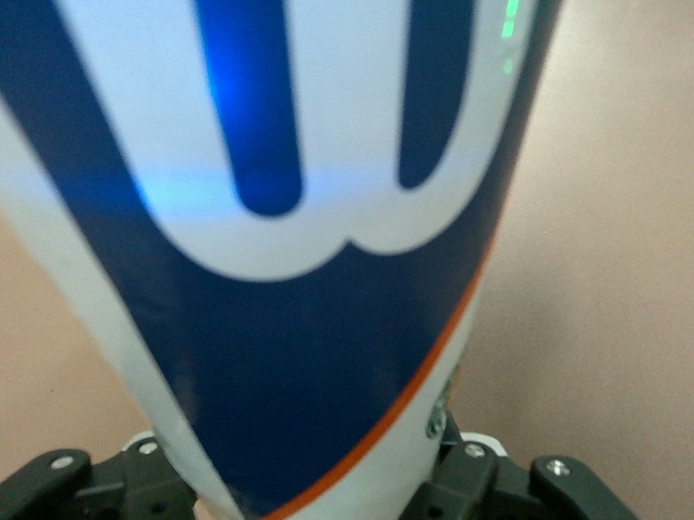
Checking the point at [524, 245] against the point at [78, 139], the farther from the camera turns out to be the point at [524, 245].
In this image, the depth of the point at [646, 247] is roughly 27.6 cm.
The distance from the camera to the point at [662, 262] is 26.4 cm.
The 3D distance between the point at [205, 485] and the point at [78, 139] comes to 7.3 cm.
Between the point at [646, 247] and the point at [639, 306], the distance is 5.9 cm.
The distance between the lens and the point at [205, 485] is 8.7 cm.
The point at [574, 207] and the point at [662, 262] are 7.1 cm apart.
